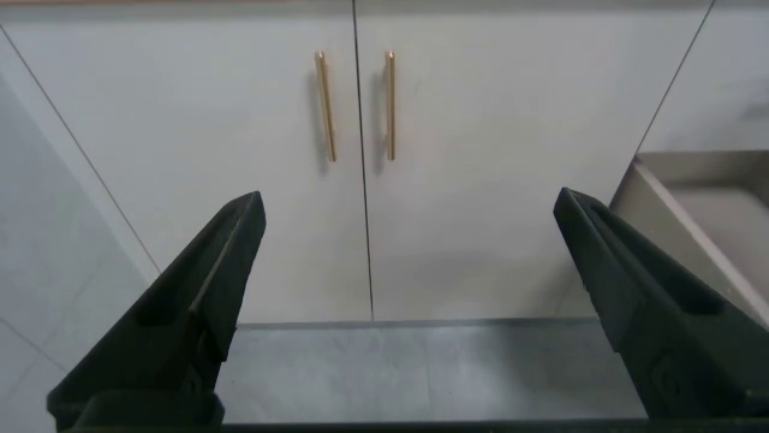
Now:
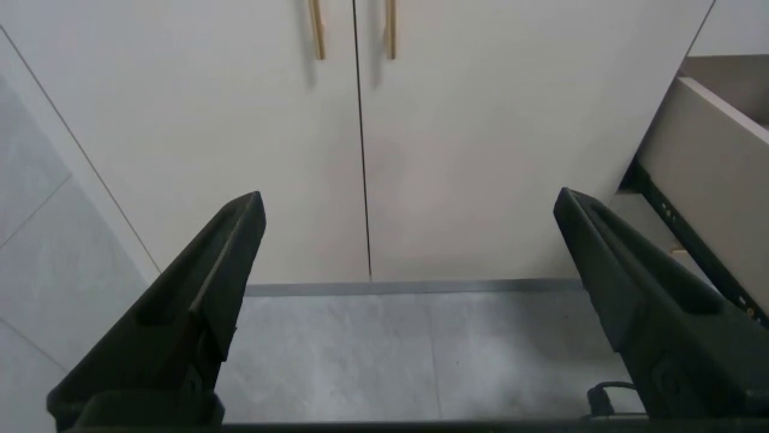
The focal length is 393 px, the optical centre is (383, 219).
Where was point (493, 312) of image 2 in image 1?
[482, 345]
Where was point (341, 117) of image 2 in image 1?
[348, 197]
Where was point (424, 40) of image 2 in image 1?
[419, 142]
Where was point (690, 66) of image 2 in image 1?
[643, 157]
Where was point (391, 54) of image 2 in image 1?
[391, 156]
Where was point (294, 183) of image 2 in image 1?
[307, 246]
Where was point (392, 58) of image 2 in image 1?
[392, 159]
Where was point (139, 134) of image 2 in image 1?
[175, 209]
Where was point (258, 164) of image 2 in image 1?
[276, 231]
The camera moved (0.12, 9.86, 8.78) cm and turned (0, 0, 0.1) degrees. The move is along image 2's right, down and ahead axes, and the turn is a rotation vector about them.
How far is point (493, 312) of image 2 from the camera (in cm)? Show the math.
Same point in image 1: (482, 345)
Lens distortion: small
Corrected for the turn = (482, 345) rotated by (0, 0, -0.1) degrees = (482, 345)
Disparity in y = 345 − 312 = 33 px
Pixels from centre = 345 − 219 = 126 px
Depth = (focal length × move down − pixels from centre × move ahead) / disparity = (393 × 9.86 − 126 × 8.78) / 33 = (3874.98 − 1106.28) / 33 = 2768.7 / 33 = 83.9 cm
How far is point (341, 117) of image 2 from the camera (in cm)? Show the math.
Same point in image 1: (348, 197)
Lens distortion: small
Corrected for the turn = (348, 197) rotated by (0, 0, -0.1) degrees = (348, 197)
Disparity in y = 197 − 117 = 80 px
Pixels from centre = 197 − 219 = -22 px
Depth = (focal length × move down − pixels from centre × move ahead) / disparity = (393 × 9.86 − (-22) × 8.78) / 80 = (3874.98 − (-193.16)) / 80 = 4068.14 / 80 = 50.9 cm
